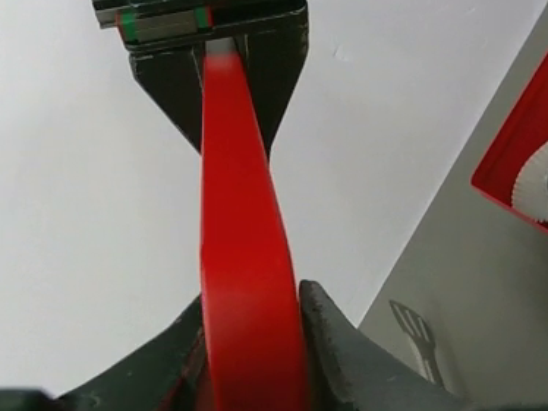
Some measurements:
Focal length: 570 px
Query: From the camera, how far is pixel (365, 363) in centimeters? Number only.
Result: 9.1
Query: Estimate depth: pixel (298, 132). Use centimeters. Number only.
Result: 63.3
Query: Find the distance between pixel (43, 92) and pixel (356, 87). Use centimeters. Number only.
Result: 33.4
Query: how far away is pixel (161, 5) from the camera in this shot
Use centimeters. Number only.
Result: 17.7
